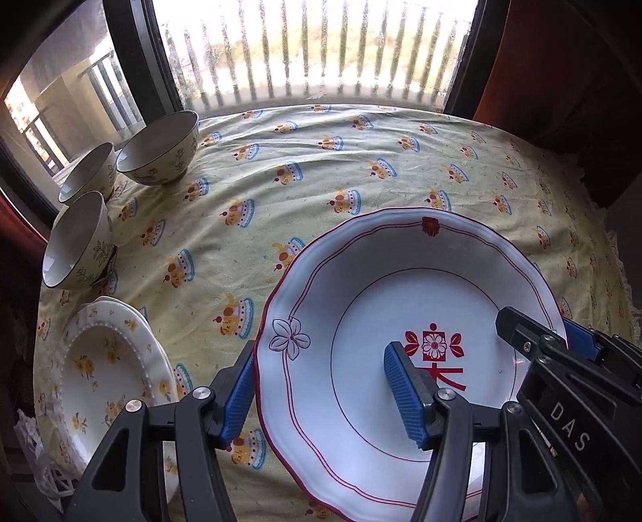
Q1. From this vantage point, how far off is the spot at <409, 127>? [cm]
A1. About 32.9cm

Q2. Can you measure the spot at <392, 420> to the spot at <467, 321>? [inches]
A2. About 2.9in

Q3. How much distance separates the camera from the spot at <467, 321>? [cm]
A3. About 13.2cm

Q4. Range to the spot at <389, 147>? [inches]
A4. About 11.9in

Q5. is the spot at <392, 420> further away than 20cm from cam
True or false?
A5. False

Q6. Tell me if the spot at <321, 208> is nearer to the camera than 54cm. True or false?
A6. True

